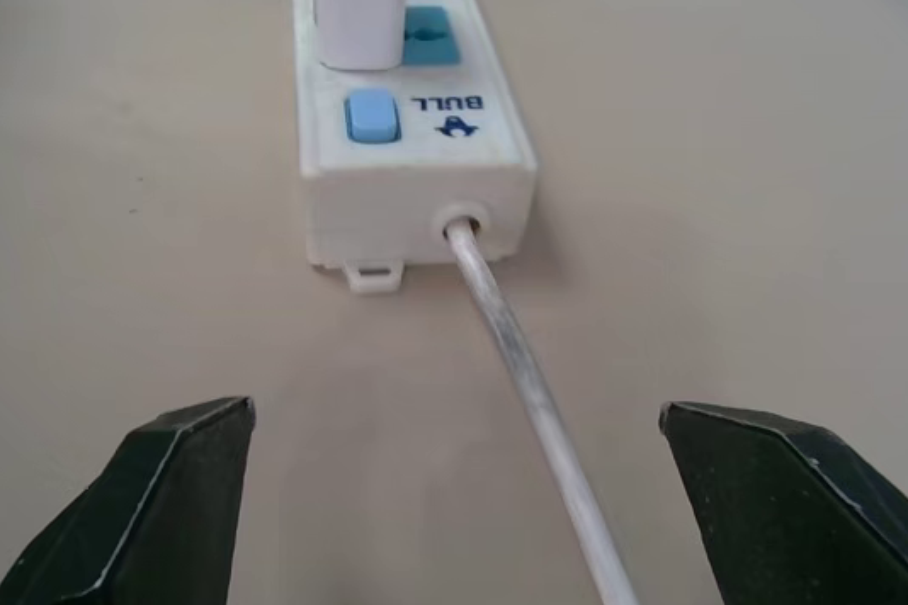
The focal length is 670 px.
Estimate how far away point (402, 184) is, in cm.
17.3
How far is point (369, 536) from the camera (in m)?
0.142
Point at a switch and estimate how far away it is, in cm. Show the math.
Pixel: (371, 114)
Edge pixels: (344, 116), (398, 116)
Size in the image = 398 − 344 = 54 px
Real size ≈ 1.4 cm
Distance = focal length × real size / size in the image = 670 × 1.4 / 54 = 17.4 cm
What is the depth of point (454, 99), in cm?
18.7
